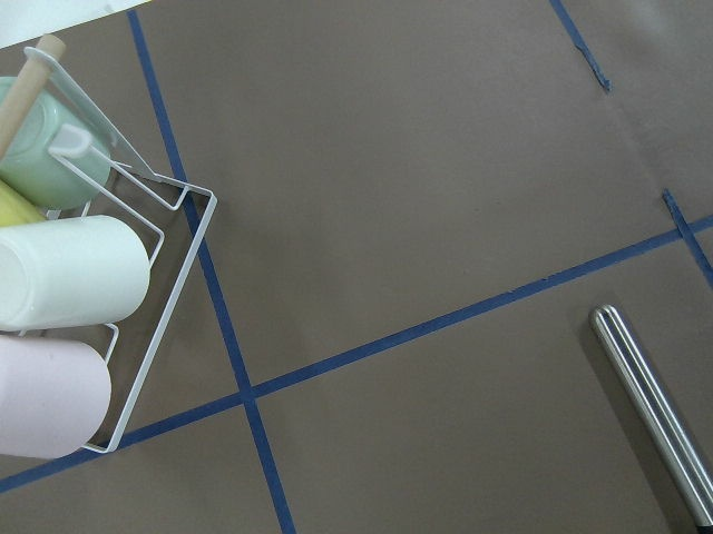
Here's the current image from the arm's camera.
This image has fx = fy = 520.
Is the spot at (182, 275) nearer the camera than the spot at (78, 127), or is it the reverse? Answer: The spot at (78, 127).
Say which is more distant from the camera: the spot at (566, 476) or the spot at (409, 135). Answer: The spot at (409, 135).
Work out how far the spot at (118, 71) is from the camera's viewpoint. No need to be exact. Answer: 495 mm.
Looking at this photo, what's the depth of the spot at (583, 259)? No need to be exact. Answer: 446 mm.
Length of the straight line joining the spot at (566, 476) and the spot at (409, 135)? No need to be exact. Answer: 316 mm.
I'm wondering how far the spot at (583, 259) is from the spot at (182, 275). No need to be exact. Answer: 344 mm.
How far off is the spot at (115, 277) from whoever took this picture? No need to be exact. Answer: 325 mm.
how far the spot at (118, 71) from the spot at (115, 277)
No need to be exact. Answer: 270 mm.
